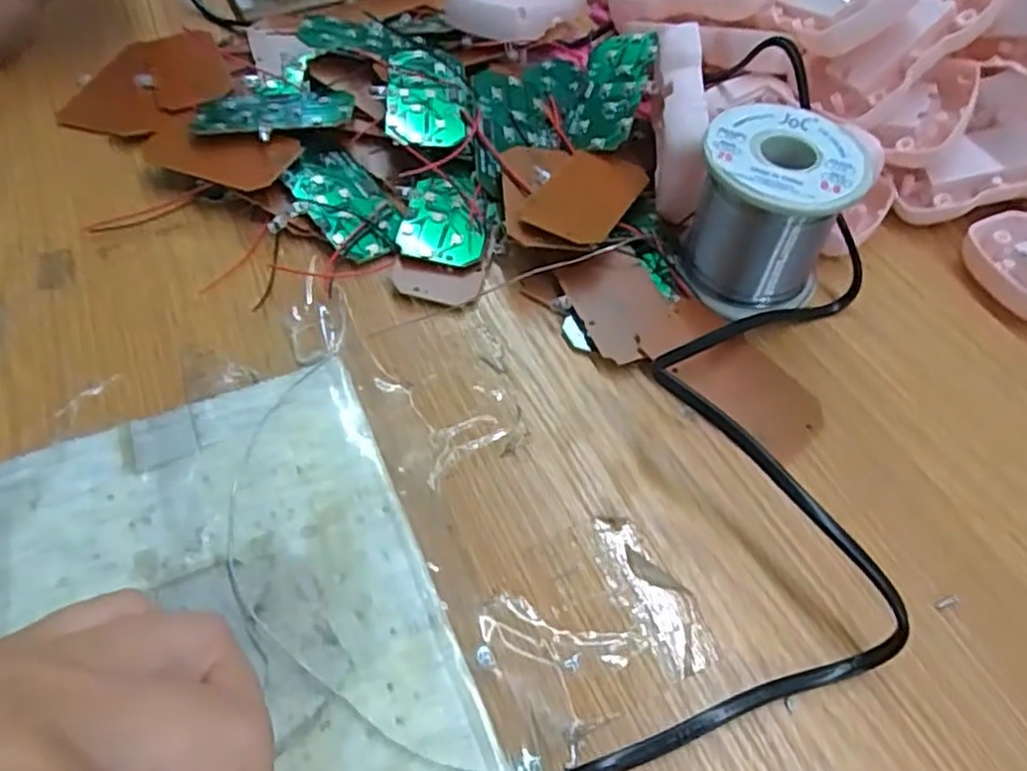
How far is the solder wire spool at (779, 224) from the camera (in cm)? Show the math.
Opposite edges: (760, 102), (760, 312)
True span ~ 8.6 cm
Apparent span = 312 - 102 = 210 px
Focal length ~ 720 px
Depth = focal length * true span / apparent span = 720 * 8.6 / 210 = 29.5 cm
